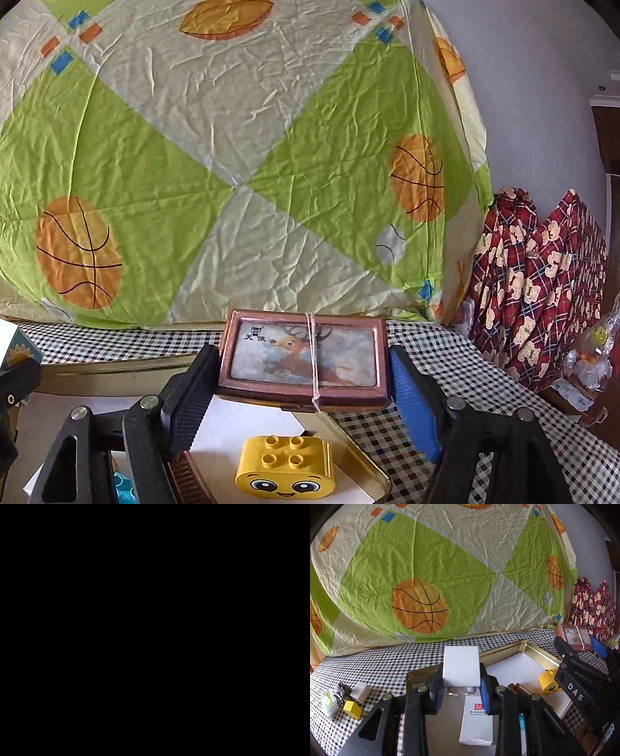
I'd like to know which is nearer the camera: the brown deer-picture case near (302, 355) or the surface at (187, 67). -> the brown deer-picture case near (302, 355)
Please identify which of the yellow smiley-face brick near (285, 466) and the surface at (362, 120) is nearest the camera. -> the yellow smiley-face brick near (285, 466)
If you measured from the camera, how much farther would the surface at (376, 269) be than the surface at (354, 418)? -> 0.213 m
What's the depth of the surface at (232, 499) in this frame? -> 0.112 m
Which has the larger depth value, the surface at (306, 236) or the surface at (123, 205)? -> the surface at (306, 236)
